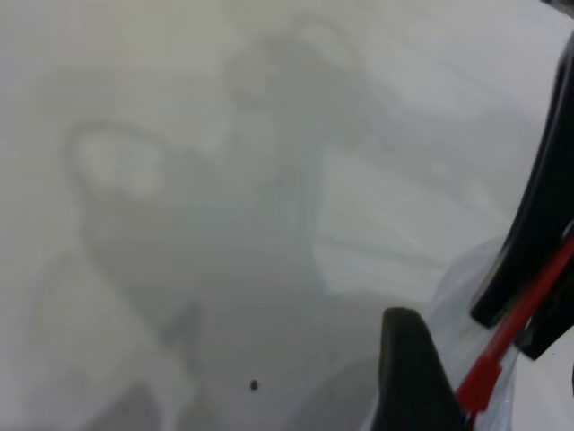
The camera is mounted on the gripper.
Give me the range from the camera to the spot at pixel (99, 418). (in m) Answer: 0.222 meters.
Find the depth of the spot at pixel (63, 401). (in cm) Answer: 21.8 centimeters.
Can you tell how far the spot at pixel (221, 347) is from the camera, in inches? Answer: 10.3 inches.
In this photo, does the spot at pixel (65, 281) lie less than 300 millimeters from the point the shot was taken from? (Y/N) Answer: Y.
